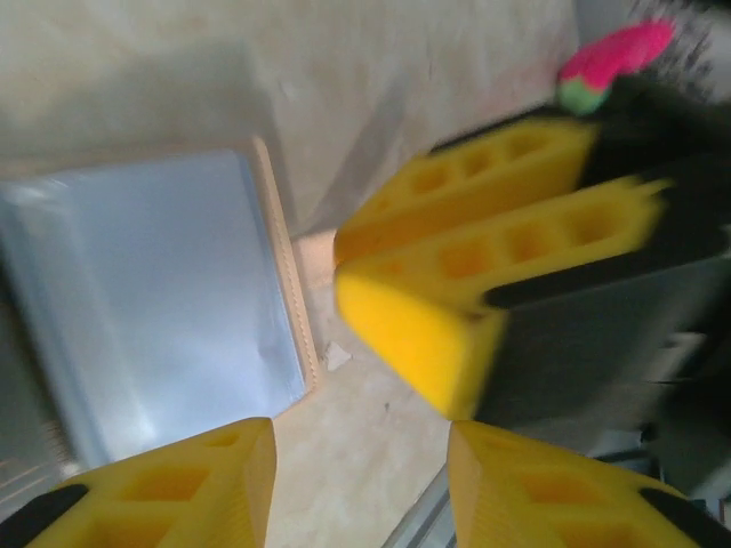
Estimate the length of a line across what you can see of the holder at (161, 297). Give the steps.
True span ~ 9.0 cm
Edge pixels: (26, 323), (292, 258)
Span in the image = sqrt((292 - 26)**2 + (323 - 258)**2) = 274 px
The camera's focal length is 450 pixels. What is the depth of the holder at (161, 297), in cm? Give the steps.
Distance from the camera = focal length * true span / span in the image = 450 * 9.0 / 274 = 14.8 cm
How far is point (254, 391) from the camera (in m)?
0.161
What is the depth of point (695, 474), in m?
0.096
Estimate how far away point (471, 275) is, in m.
0.087
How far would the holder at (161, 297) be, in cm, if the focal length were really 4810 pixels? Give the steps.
Distance from the camera = focal length * true span / span in the image = 4810 * 9.0 / 274 = 158.0 cm
